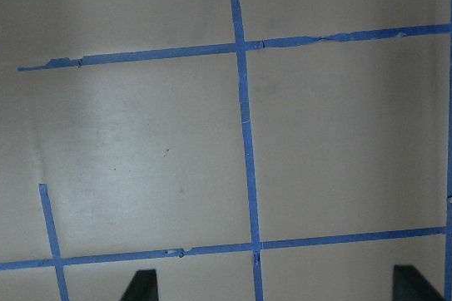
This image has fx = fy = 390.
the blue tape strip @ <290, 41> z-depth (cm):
42.6
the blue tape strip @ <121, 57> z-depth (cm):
42.9
